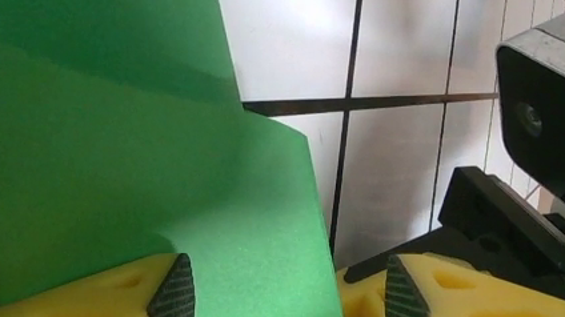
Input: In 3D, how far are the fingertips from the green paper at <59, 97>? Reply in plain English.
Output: 5.0 cm.
